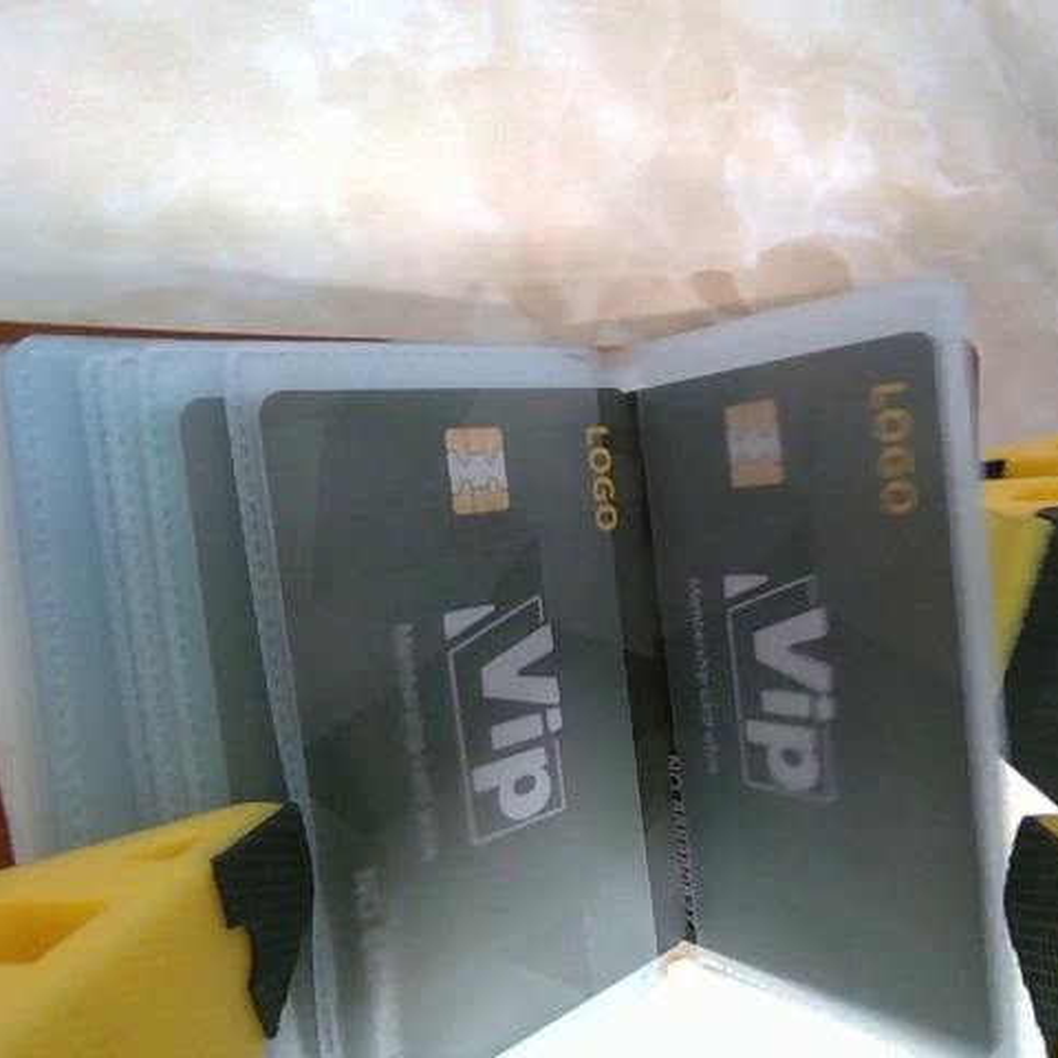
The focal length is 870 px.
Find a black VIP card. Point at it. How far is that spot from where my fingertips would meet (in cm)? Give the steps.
Where the fingertips would meet: pixel (660, 852), depth ≈ 9.4 cm
Black VIP card: pixel (796, 486), depth ≈ 11.2 cm
Ahead = object depth - fingertip depth = 11.2 - 9.4 = 1.8 cm
Right of the fingertips ≈ 1.8 cm
Down from the fingertips ≈ -4.1 cm
Straight-line distance = √(ahead² + right² + down²) = √(1.8² + 1.8² + (-4.1)²) = 4.8 cm
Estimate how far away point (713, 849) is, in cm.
13.5
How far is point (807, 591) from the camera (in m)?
0.11
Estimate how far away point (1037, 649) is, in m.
0.12
